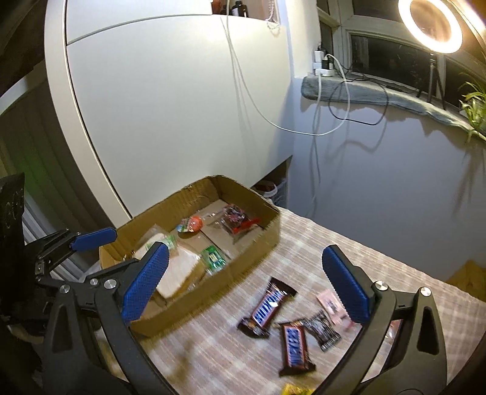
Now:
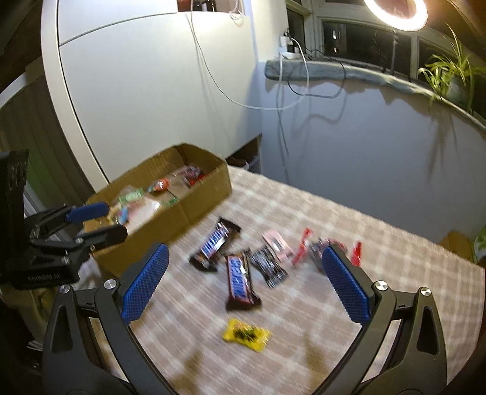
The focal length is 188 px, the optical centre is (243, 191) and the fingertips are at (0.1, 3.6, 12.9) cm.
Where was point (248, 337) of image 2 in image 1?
out of view
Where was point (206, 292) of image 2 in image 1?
[256, 358]
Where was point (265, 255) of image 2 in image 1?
[321, 321]
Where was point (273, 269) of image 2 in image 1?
[328, 334]
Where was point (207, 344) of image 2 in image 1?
out of view
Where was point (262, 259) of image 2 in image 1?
[318, 325]
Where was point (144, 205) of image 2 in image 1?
[176, 255]
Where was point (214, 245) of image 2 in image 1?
[268, 312]
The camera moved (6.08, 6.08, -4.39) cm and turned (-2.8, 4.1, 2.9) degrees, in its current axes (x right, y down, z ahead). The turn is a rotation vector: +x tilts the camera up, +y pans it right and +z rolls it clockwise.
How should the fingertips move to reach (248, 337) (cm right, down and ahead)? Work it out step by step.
Same point in image 1: out of view, so can't triangulate
Depth by eye ~ 15.4 cm
Right of the camera ~ 0.4 cm
Down from the camera ~ 15.5 cm
From the fingertips = (right, down, depth) - fingertips = (0.4, 15.5, 15.4) - (0.1, 3.6, 12.9) = (0.3, 11.9, 2.5) cm
Is that point where the fingertips would close? no
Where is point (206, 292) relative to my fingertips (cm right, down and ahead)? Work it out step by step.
Same point in image 1: (256, 358)
Lens distortion: too large to triangulate
Depth by eye ~ 20.7 cm
Right of the camera ~ -4.7 cm
Down from the camera ~ 12.6 cm
From the fingertips = (right, down, depth) - fingertips = (-4.7, 12.6, 20.7) - (0.1, 3.6, 12.9) = (-4.8, 9.0, 7.8) cm
Is that point where the fingertips would close? no
